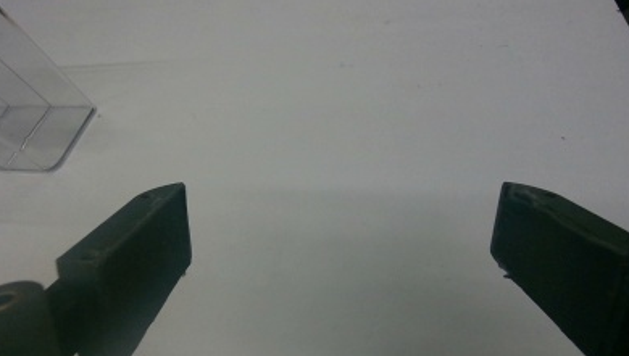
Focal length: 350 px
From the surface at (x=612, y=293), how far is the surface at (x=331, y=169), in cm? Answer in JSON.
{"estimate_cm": 13.4}

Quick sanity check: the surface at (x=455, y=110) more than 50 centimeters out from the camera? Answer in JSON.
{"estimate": false}

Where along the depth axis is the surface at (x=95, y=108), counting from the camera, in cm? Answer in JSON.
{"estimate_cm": 25.2}

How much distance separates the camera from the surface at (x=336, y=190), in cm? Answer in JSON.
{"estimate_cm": 18.1}

